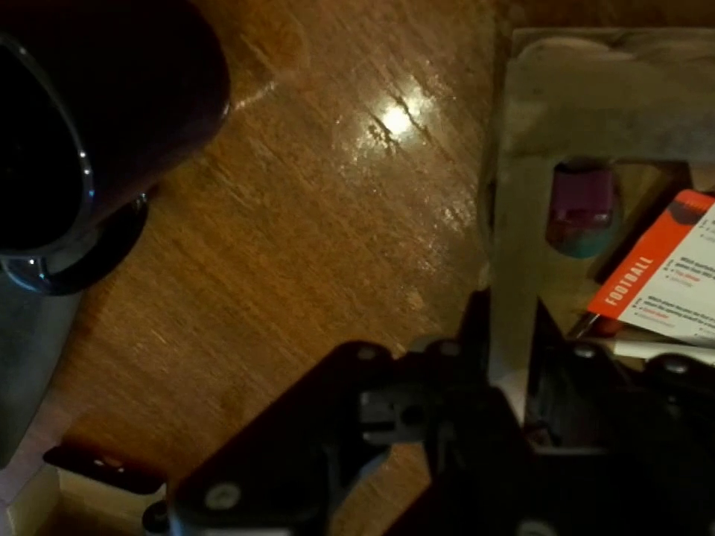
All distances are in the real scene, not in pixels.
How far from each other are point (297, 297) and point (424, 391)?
18.7cm

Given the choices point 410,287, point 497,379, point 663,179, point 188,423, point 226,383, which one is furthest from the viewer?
point 188,423

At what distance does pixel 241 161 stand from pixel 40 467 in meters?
0.32

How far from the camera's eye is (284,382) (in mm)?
332

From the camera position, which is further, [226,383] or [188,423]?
[188,423]

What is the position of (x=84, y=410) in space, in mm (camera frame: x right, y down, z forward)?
(-187, 98, 392)

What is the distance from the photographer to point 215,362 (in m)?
0.34

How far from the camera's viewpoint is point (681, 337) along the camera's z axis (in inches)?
8.99

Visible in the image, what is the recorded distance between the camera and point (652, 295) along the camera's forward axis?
0.22 m

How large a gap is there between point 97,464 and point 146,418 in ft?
0.22

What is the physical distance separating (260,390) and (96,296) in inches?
4.31

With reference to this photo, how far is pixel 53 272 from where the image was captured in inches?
9.62

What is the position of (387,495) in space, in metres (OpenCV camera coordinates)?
(0.021, 0.154, 0.369)

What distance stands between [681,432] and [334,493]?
0.07m

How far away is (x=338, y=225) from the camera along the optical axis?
0.27 m

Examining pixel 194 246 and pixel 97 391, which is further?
pixel 97 391

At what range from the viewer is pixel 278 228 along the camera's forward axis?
27.5 cm

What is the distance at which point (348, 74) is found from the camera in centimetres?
22.8

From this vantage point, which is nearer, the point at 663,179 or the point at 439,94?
the point at 663,179

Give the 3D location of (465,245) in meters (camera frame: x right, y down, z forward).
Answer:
(0.051, -0.011, 0.256)

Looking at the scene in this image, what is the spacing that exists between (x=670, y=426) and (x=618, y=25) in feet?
0.53

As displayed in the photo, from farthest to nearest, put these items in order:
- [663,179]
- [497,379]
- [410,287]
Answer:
[410,287] → [663,179] → [497,379]

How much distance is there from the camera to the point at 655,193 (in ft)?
0.67
